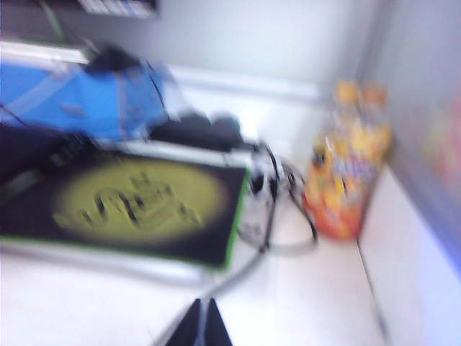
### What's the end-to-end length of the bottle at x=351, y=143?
8.4 inches

